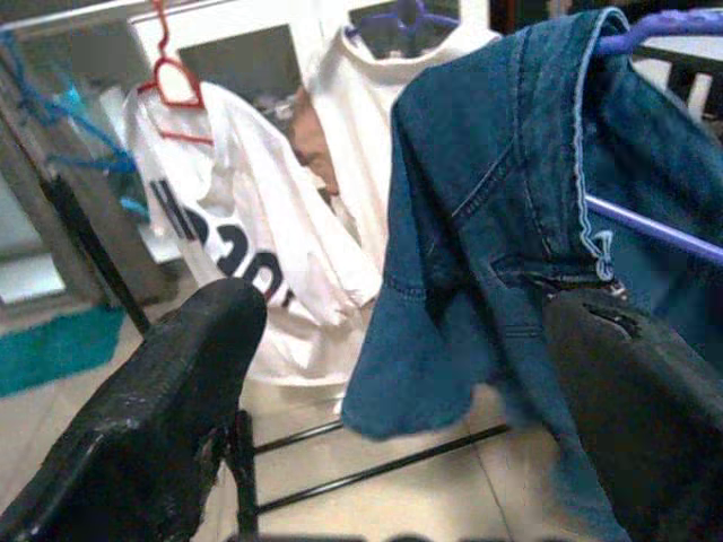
am i right that the surface at (227, 194) is further from camera than the surface at (485, 297)
(yes/no)
Yes.

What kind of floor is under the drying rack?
A light tiled floor

Report the depth difference of the surface at (497, 96) with respect to the surface at (156, 453). I need it in centimeters.
17.8 cm.

does the surface at (584, 375) sit closer to the lens than the surface at (481, 37) does
(yes/no)
Yes.

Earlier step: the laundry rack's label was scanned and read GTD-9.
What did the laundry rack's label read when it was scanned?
GTD-9

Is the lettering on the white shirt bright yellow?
No, the lettering is black.

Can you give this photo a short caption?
Laundry hanging on a rack indoors

So how far away from us is the denim at pixel (487, 226) in this picture? I need it in centimeters.
28.4 cm.

